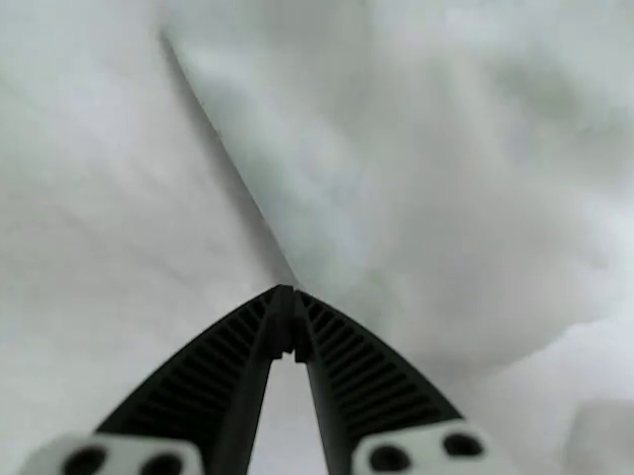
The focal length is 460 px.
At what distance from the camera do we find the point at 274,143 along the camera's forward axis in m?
0.153

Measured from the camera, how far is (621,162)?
15.6cm

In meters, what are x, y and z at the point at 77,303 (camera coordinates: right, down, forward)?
(-0.085, 0.024, 0.164)

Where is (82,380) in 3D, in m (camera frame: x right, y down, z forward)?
(-0.087, 0.053, 0.170)

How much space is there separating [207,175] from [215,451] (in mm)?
98

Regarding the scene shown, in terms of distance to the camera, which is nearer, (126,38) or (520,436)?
(126,38)

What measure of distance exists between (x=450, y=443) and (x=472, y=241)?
95mm

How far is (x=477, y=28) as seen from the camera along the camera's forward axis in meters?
0.147

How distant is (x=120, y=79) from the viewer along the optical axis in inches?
5.82

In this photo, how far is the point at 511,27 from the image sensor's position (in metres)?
0.147

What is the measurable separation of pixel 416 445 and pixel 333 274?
91mm

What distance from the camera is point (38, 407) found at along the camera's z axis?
17.3 centimetres

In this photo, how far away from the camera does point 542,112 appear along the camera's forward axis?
0.501 feet

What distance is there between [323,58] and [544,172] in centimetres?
8.4

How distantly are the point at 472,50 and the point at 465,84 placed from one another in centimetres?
1.1

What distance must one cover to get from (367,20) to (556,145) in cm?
7.5

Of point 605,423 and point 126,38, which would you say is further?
point 605,423

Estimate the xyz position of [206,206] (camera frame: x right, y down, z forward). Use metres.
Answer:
(-0.038, -0.011, 0.157)

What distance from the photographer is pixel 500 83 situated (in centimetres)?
15.1

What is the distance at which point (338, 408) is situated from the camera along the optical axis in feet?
0.289
